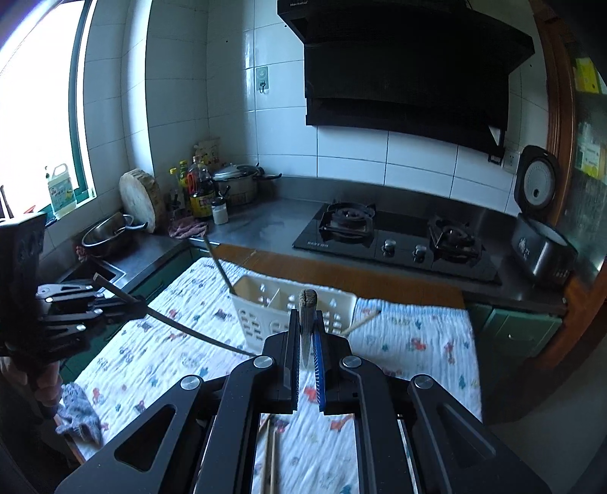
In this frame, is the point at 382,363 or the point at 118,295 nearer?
the point at 118,295

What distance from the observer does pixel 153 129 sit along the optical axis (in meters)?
0.803

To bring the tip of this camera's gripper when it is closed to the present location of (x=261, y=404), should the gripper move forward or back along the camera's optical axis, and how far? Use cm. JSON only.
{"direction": "back", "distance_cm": 6.3}

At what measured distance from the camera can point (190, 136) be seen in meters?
1.032

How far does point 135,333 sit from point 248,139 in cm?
107.2

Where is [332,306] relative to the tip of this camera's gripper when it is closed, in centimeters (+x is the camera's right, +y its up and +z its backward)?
(4.7, -4.0, -23.7)

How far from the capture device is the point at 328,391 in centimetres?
6.8

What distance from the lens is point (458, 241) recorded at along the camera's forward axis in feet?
2.395

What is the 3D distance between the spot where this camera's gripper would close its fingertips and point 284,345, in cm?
3.7

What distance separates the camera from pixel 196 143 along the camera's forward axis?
1090 mm

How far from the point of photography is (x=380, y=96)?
2.380 feet

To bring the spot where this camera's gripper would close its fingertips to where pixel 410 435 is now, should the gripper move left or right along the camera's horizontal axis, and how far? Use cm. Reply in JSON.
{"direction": "right", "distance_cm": 3.3}

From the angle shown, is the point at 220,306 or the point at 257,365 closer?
the point at 257,365

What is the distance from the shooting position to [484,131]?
65.0 centimetres

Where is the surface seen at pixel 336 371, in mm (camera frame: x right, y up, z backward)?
(12, -41, -78)

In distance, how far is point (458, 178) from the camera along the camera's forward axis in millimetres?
855

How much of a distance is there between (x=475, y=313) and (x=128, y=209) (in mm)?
1511

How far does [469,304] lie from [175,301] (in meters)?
0.851

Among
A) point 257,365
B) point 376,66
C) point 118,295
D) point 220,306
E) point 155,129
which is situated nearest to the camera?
point 257,365

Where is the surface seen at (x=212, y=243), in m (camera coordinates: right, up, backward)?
(-0.330, 0.055, -0.816)

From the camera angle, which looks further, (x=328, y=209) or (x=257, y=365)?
(x=328, y=209)

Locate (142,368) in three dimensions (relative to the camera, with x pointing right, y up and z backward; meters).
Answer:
(-0.330, -0.225, -0.360)

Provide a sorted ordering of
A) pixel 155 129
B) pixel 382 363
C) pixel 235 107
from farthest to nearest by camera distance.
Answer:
1. pixel 235 107
2. pixel 155 129
3. pixel 382 363

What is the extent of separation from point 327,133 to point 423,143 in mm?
447

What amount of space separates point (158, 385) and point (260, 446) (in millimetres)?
226

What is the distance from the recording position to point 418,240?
80.8cm

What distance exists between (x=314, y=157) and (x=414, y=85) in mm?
589
